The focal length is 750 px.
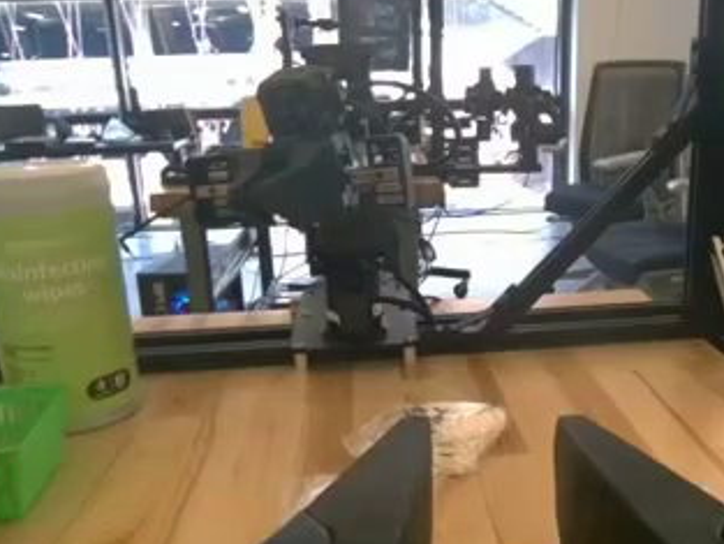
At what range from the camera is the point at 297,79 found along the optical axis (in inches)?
22.82

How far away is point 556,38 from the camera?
3979 millimetres

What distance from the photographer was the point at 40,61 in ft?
13.47

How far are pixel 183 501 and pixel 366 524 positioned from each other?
482 millimetres

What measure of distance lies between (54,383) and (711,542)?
60.8 cm

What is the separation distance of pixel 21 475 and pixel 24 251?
16.7cm

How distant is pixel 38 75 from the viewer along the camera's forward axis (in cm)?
412.3

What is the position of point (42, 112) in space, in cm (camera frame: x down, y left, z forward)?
(-74.8, 149.6, 373.9)

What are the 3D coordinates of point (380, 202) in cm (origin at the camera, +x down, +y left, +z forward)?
(-5.3, -1.6, 58.3)

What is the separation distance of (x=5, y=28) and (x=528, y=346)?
4.09 metres

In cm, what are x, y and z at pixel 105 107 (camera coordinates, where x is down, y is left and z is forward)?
(-85.5, 133.1, 412.2)

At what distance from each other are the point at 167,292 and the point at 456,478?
225.1 cm

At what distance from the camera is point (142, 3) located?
4.00m

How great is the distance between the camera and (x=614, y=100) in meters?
3.12

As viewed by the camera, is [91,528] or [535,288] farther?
[535,288]

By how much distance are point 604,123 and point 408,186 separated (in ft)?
9.24

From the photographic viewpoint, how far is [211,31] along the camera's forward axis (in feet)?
13.13

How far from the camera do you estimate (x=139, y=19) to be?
401.7 cm

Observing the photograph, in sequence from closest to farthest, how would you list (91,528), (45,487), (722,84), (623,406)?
1. (91,528)
2. (45,487)
3. (623,406)
4. (722,84)

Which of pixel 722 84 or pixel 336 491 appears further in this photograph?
pixel 722 84

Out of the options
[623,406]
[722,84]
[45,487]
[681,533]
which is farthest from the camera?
[722,84]

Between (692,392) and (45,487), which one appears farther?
(692,392)

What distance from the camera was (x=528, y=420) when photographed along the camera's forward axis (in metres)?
0.60
